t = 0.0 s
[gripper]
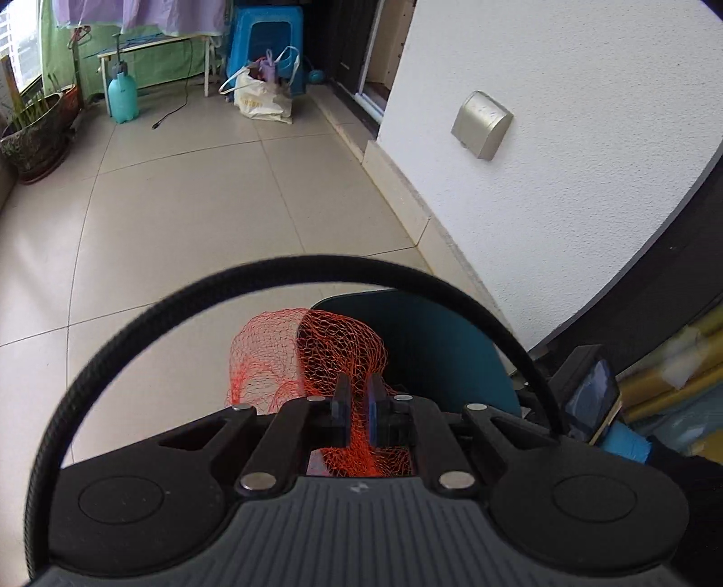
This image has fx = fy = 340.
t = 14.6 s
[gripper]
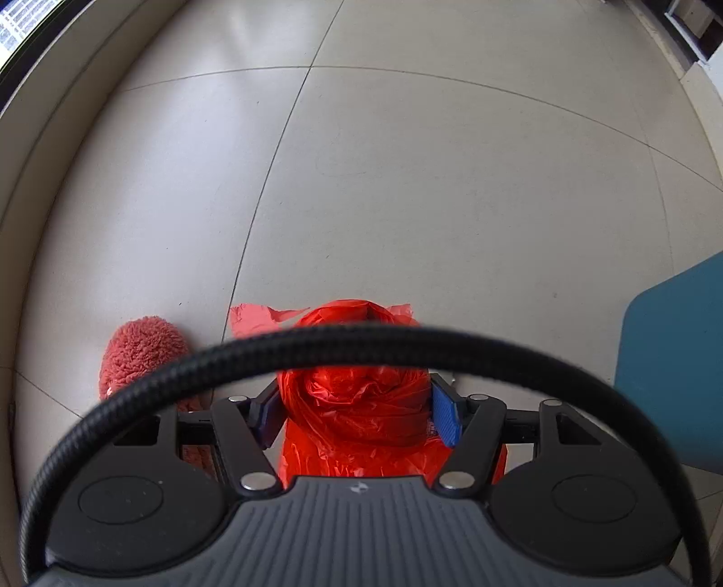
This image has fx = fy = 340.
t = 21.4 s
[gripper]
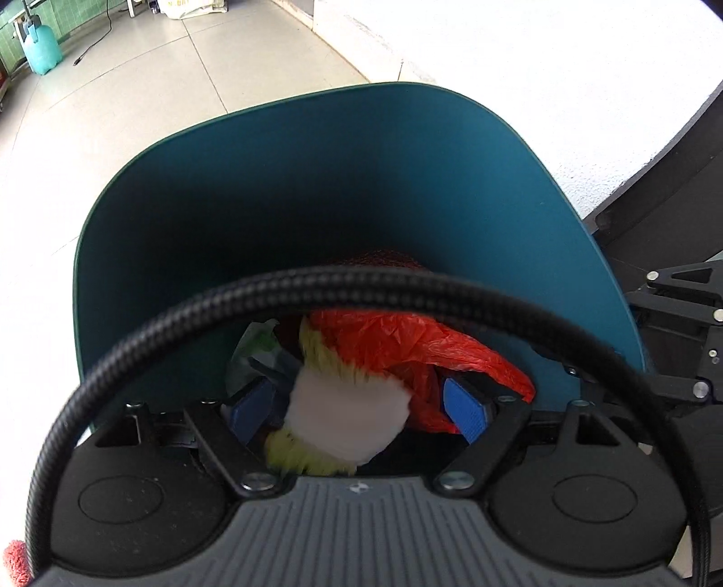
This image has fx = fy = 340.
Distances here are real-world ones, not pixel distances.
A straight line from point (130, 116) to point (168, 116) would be 10.0 cm long.
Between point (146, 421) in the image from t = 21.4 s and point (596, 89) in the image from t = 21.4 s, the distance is 41.1 cm.
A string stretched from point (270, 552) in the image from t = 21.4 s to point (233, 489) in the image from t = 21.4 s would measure 2.0 cm.
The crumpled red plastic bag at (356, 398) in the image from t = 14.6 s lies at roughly 11.4 cm from the camera.
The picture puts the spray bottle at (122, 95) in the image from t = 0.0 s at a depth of 87.1 cm.
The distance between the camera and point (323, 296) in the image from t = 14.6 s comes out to 33.2 cm.
